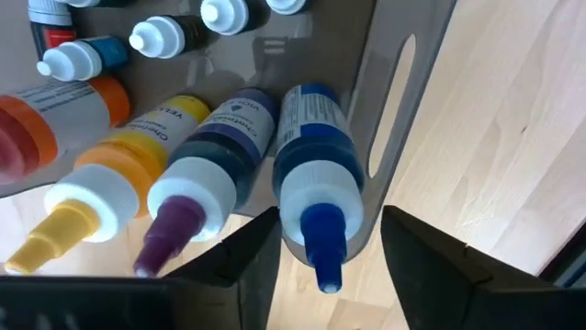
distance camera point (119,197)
10.9 cm
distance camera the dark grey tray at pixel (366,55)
16.6 cm
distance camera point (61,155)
14.3 cm
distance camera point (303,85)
17.3 cm
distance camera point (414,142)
18.9 cm
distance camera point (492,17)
15.3 cm
